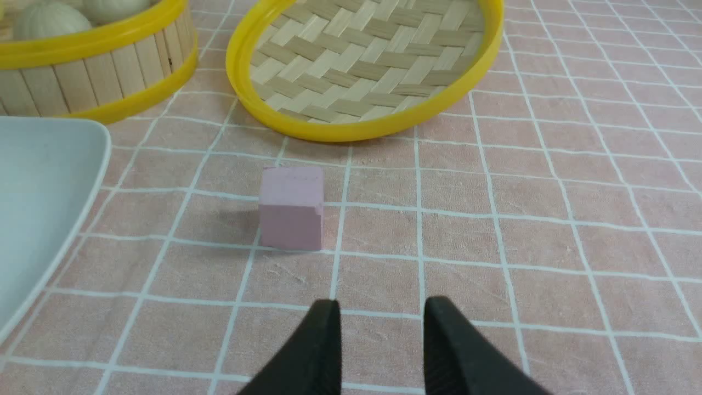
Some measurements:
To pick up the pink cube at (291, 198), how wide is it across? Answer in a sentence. The pink cube at (291, 198) measures 3.4cm across.
